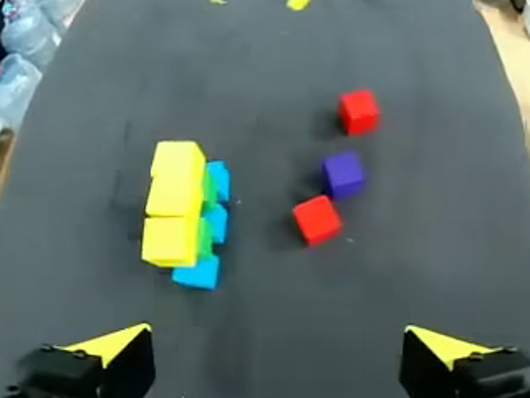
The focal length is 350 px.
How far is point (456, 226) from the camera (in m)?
0.303
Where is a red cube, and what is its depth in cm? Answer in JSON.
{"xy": [356, 108], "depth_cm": 32.3}
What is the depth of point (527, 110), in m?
1.174
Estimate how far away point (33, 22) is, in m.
1.224
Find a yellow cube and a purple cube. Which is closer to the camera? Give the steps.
Yellow cube: pixel (169, 237), depth ~ 23.5 cm
Purple cube: pixel (343, 169), depth ~ 30.3 cm
Depths: 23.5 < 30.3
Closer to the camera: yellow cube
